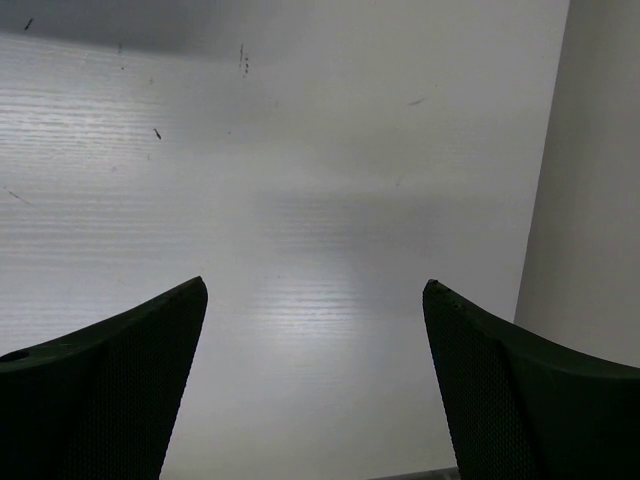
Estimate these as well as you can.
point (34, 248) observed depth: 238 mm.
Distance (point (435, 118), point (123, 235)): 225 mm.
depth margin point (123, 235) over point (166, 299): 130 mm.
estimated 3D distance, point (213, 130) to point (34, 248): 131 mm.
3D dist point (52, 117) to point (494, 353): 259 mm.
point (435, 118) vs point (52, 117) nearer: Point (52, 117).
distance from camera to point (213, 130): 247 mm.
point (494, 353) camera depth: 84 mm.
